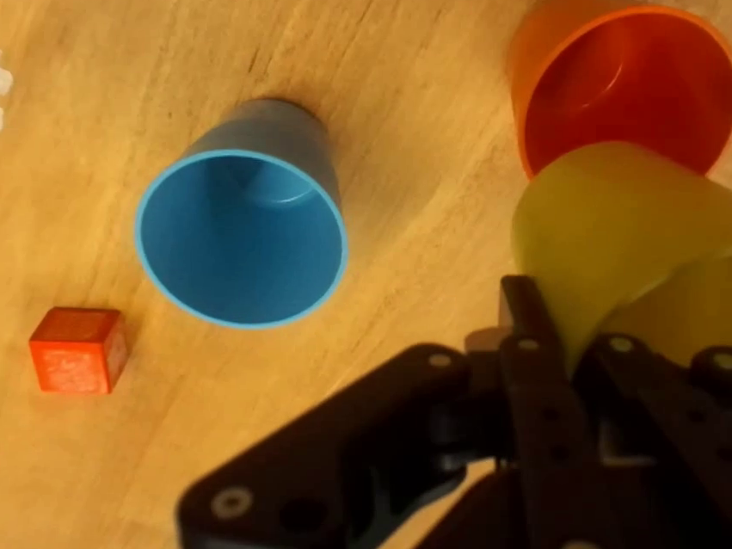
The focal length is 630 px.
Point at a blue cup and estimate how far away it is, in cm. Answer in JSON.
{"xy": [239, 225], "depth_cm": 29.5}
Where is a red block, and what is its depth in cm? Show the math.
Pixel: (78, 339)
Edge pixels: (77, 393), (80, 308)
Span in the image = sqrt((80 - 77)^2 + (393 - 308)^2) = 85 px
True span ≈ 4.6 cm
Distance = focal length * true span / span in the image = 630 * 4.6 / 85 = 34.1 cm
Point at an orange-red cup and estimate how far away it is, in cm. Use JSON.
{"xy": [621, 64], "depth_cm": 28.4}
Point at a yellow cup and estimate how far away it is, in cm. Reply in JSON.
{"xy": [663, 262], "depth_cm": 13.2}
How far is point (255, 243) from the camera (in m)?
0.289
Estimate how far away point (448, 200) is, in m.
0.323
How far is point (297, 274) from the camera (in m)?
0.268
